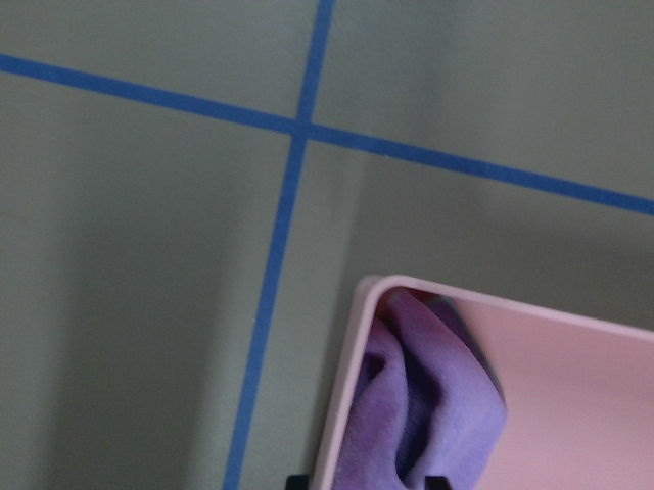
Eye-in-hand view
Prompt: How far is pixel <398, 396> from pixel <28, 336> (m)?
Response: 0.227 m

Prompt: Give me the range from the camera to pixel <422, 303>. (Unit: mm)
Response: 297 mm

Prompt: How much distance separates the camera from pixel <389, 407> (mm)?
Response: 229 mm

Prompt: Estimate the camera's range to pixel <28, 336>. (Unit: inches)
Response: 11.4 in

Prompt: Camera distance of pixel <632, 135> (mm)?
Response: 310 mm

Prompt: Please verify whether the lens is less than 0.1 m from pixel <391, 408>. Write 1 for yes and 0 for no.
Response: 0

